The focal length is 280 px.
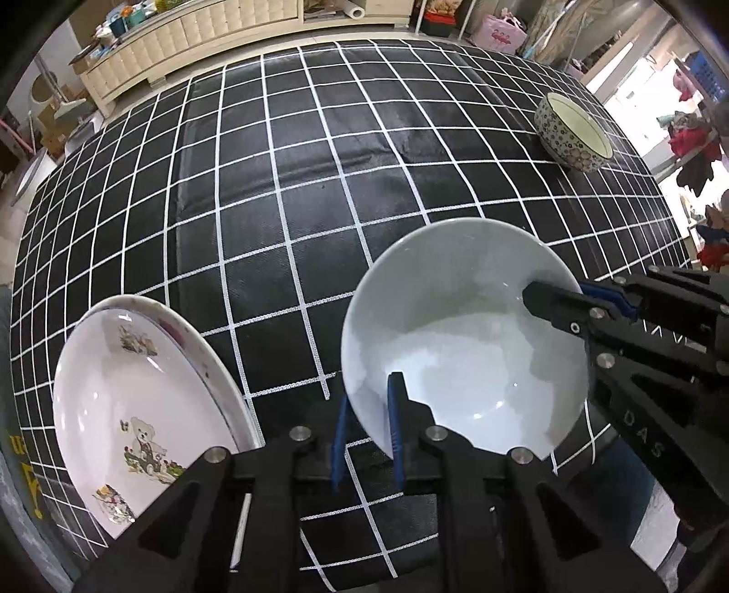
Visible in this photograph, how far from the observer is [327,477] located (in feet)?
0.207

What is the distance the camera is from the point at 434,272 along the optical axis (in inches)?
4.99

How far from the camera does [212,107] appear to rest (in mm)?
210

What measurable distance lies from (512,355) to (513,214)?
141mm

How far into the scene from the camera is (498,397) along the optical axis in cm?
13.1

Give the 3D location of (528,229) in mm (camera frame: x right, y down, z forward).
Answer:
(141, -67, 210)

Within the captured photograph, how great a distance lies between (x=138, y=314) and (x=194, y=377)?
0.051m

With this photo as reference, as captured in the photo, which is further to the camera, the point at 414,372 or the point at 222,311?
the point at 222,311

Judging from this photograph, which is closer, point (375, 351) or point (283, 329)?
point (375, 351)

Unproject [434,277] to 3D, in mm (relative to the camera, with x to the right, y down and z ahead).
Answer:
(32, -13, 129)

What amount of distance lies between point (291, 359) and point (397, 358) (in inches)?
2.83

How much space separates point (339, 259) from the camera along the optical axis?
0.186 metres

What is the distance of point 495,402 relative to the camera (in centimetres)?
13.0

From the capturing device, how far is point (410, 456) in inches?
2.72

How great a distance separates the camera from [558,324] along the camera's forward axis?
10.6 centimetres

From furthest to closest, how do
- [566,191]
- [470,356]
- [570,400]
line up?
[566,191] > [470,356] > [570,400]

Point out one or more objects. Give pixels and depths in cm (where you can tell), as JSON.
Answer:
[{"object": "windows", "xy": [661, 82]}, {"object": "table", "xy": [283, 192], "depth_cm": 19.4}, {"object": "glinting white bowl", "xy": [460, 333], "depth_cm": 14.2}]

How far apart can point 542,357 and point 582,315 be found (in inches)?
1.39
